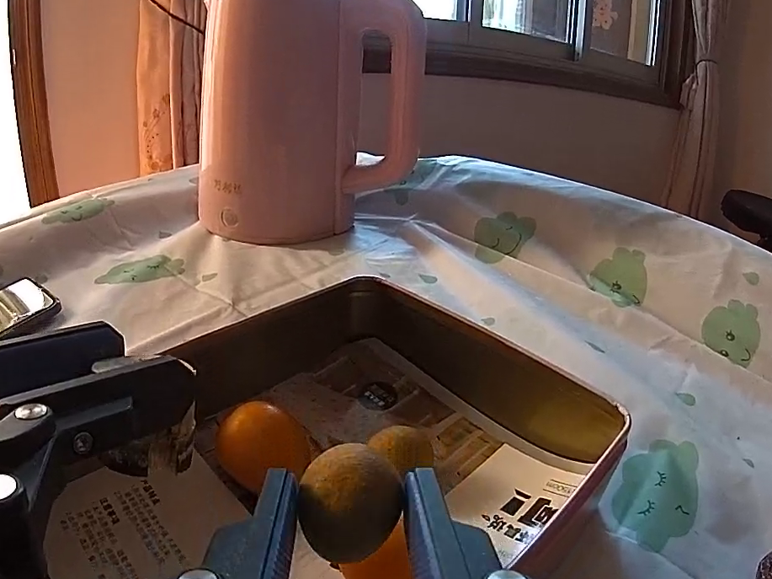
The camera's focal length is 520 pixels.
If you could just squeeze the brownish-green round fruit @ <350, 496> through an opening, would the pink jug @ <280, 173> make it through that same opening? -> No
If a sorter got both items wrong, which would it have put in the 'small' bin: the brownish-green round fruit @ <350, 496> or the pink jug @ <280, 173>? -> The pink jug
